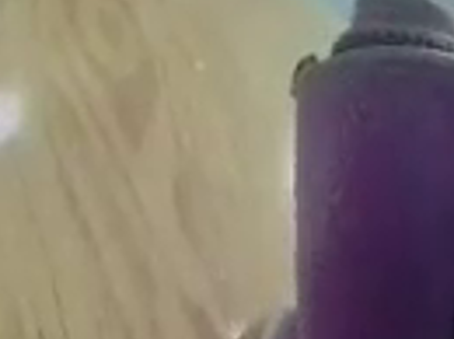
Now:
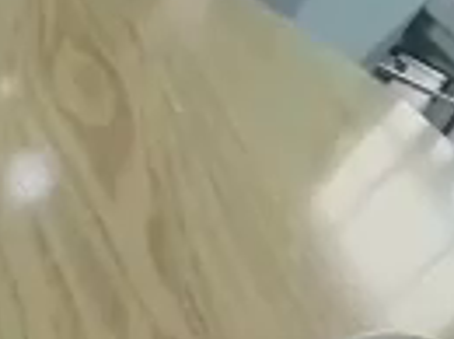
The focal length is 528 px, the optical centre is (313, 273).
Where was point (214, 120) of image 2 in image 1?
[232, 81]
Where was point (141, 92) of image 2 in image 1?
[162, 44]
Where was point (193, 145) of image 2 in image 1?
[213, 104]
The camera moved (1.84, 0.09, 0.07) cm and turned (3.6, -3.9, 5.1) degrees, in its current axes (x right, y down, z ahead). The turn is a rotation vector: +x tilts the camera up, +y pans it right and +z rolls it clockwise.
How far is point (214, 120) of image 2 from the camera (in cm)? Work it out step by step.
Match in image 1: (232, 81)
Lens distortion: too large to triangulate
Depth ≈ 24.2 cm
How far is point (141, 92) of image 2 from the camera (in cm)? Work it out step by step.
Match in image 1: (162, 44)
Lens distortion: too large to triangulate
Depth ≈ 22.2 cm
